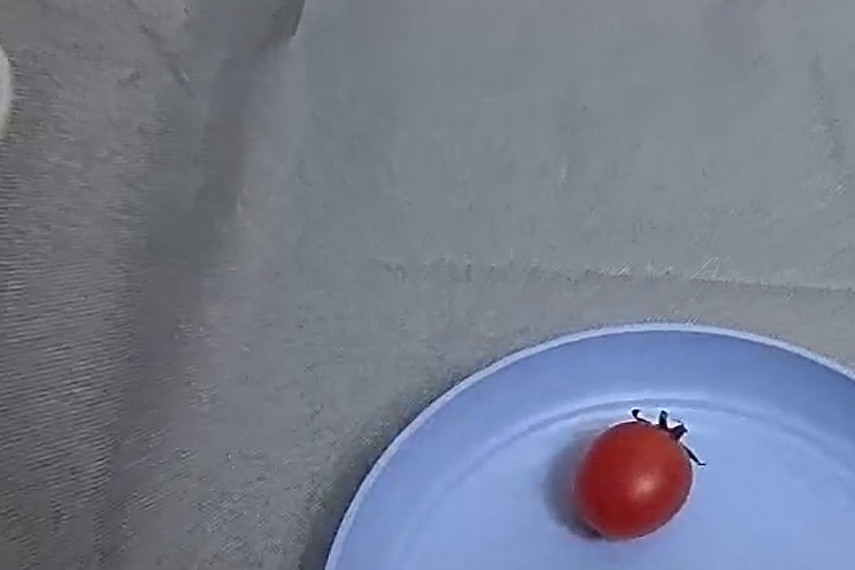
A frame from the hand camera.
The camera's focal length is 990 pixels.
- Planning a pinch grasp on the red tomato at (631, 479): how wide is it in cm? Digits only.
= 3.7
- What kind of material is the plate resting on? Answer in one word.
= Cloth
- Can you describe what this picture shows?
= A small red tomato with a green stem sits on a light blue plate, which rests on a grey cloth.
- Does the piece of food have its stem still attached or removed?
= Still attached
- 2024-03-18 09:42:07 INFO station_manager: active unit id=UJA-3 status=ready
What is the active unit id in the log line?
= UJA-3
